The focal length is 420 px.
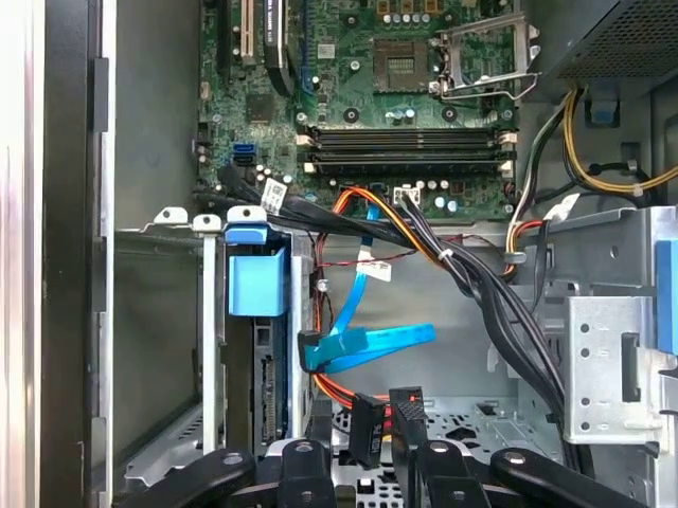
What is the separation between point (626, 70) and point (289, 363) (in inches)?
11.22

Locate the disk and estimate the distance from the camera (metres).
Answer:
[256, 287], 0.183 metres

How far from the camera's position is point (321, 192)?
0.323 meters

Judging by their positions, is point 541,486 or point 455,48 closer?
point 541,486

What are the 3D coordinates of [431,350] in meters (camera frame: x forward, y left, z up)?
(0.336, -0.076, -0.074)

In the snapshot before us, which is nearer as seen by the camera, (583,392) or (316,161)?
(583,392)

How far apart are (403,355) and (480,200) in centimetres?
13.5

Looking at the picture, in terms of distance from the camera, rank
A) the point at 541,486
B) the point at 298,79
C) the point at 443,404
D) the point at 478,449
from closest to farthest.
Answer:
1. the point at 541,486
2. the point at 478,449
3. the point at 298,79
4. the point at 443,404

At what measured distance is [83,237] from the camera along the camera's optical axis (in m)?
0.171

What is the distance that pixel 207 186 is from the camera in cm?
32.4

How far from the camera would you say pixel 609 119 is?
0.323m

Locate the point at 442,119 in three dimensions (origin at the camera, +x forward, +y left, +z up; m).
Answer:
(0.320, -0.081, 0.107)

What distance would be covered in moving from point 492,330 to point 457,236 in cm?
11.6

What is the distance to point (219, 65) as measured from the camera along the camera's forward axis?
325mm

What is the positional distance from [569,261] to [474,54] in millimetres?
180

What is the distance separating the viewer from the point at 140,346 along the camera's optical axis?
24.3cm

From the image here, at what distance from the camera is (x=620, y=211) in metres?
0.185

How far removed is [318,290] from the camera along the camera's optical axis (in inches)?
10.36
